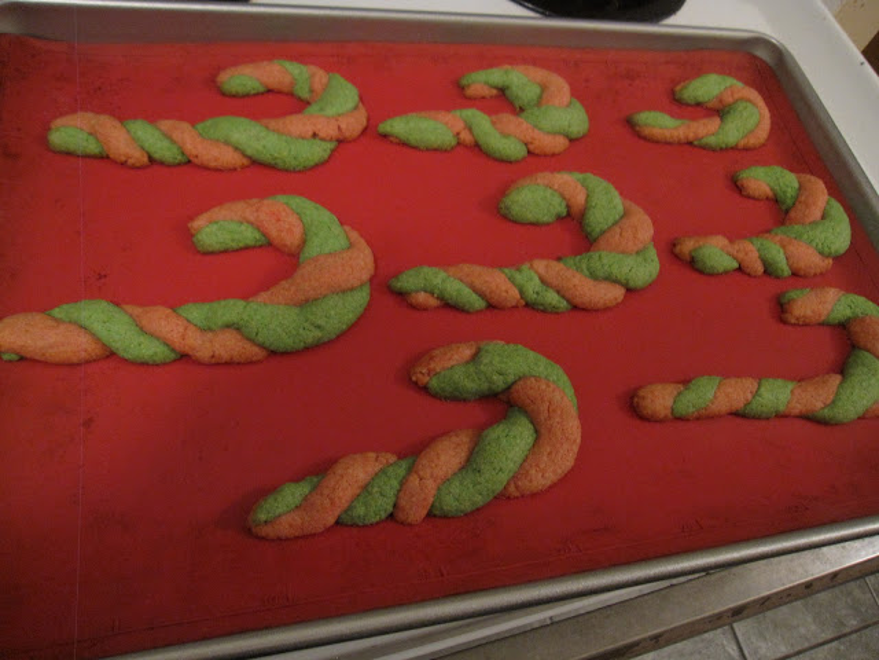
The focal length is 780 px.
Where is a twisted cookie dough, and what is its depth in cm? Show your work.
Position in the image: (449, 455)
Edge pixels: (257, 535), (573, 392)
Span in pixels = sqrt((573 - 257)^2 + (535 - 392)^2) = 347 px
Physical span: about 13.0 cm
Depth = focal length * physical span / span in pixels = 780 * 13.0 / 347 = 29.2 cm
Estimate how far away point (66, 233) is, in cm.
32.5
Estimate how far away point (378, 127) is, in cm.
37.3
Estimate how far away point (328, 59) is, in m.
0.391
